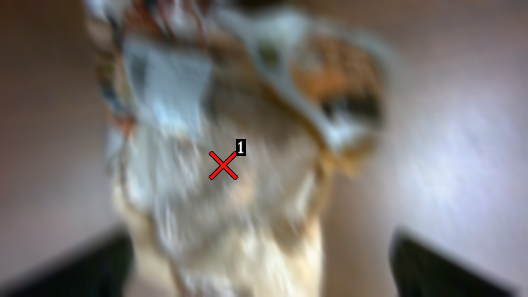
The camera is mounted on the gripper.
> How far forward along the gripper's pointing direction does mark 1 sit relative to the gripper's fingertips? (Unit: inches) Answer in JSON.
{"value_in": 1.9}
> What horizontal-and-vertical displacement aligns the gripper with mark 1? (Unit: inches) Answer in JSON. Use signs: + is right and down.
{"right_in": -0.8, "down_in": -0.2}
